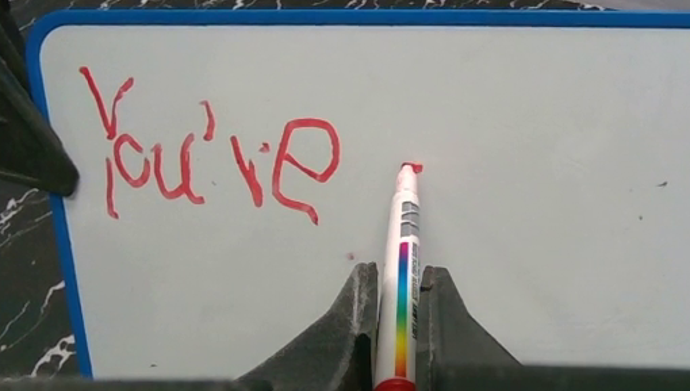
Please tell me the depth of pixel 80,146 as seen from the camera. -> Maybe 26.5 centimetres.
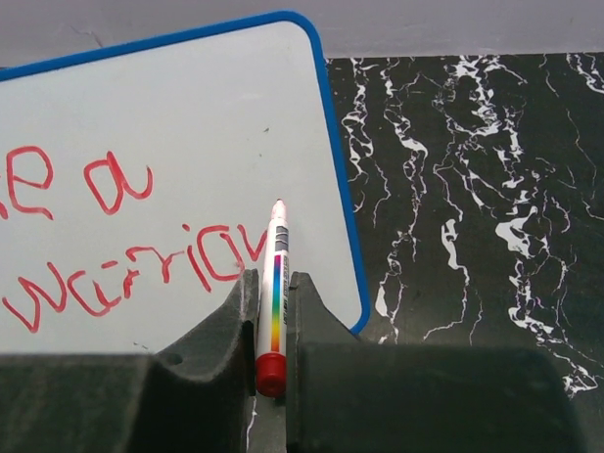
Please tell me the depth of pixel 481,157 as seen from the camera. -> Maybe 41.4 centimetres.
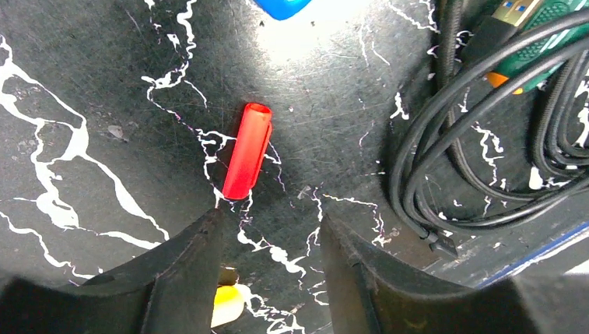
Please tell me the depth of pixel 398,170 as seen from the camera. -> Maybe 16.8 centimetres.
